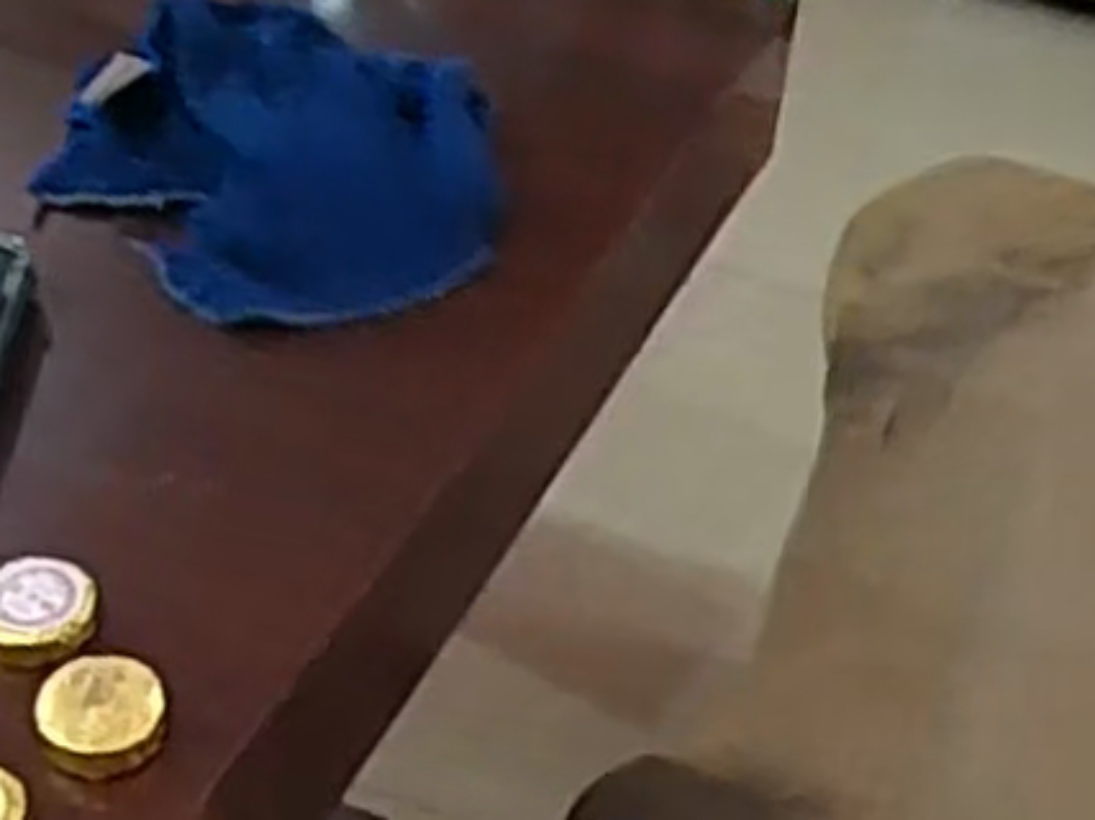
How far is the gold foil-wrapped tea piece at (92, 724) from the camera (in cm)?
44.7
